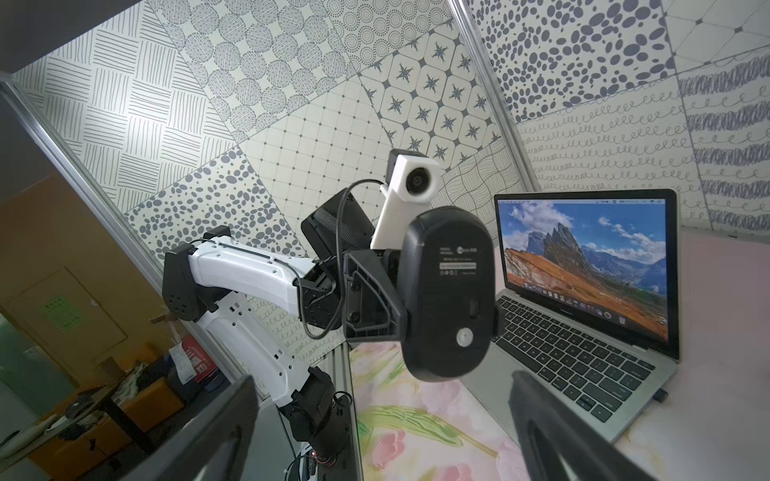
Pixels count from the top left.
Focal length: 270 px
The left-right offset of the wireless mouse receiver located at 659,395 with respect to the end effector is 328 mm to the right.
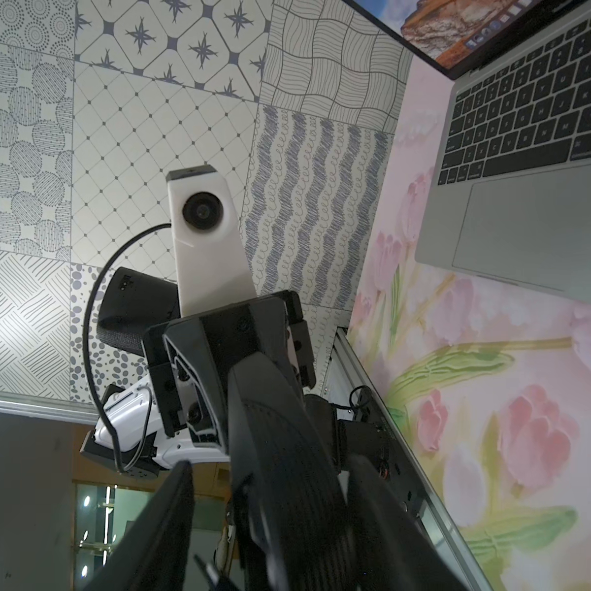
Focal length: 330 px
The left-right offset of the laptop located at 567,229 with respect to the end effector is 221 mm to the right.
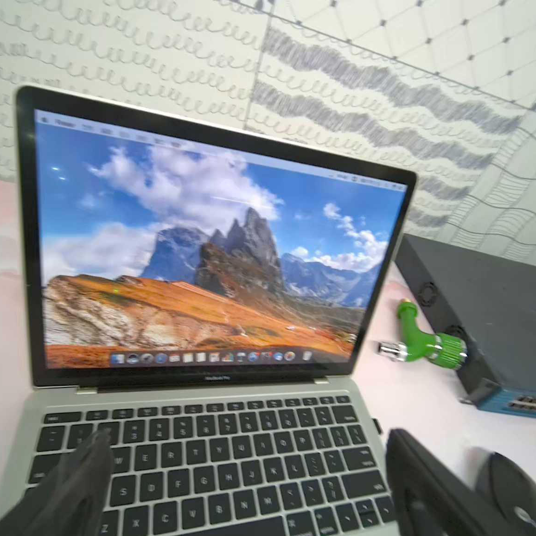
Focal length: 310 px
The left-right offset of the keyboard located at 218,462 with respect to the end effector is 24 mm to the left.
